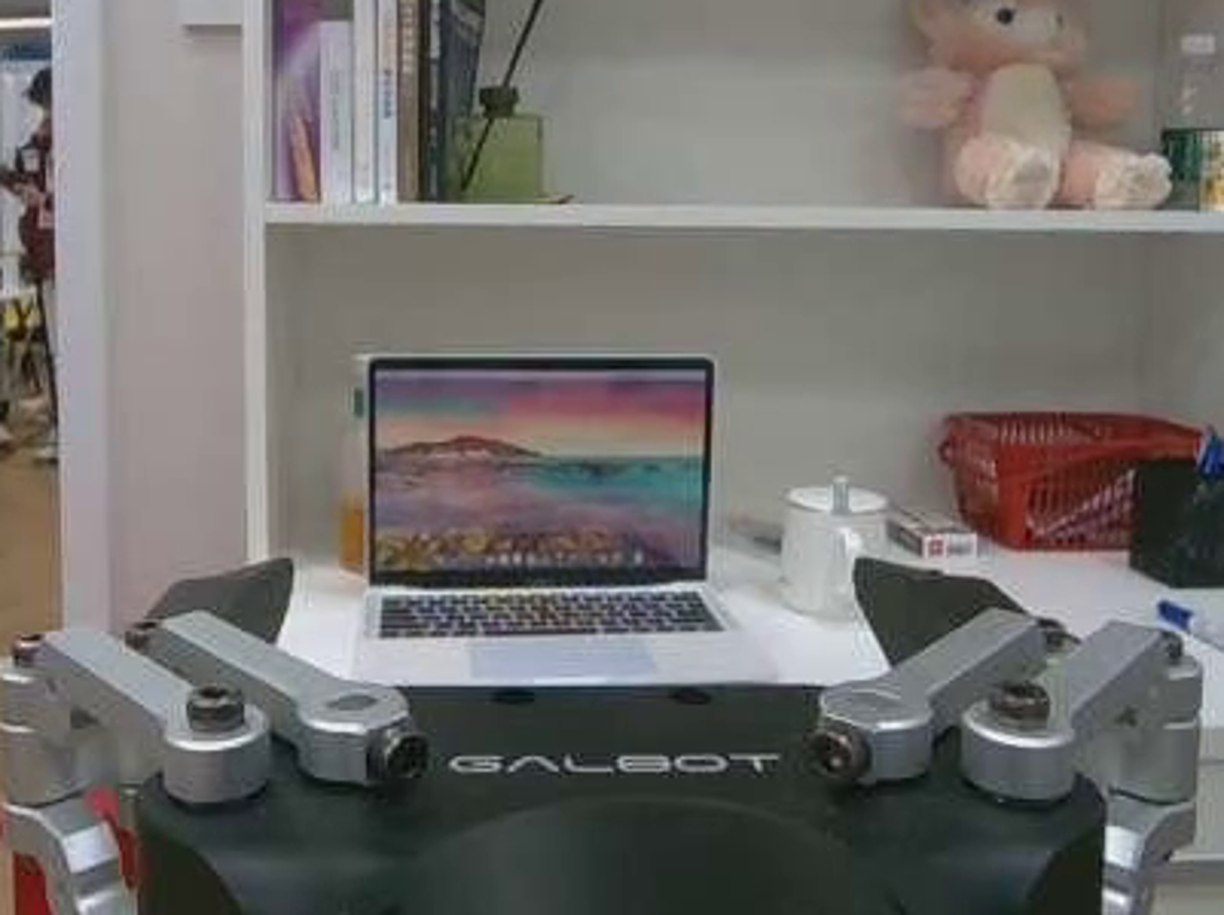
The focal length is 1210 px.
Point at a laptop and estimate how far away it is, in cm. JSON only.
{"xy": [541, 486], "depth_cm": 104.1}
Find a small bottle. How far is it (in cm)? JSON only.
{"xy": [1198, 83], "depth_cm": 121.1}
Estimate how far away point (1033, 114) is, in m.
1.213
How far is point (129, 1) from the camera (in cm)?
129.1
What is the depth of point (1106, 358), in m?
1.372
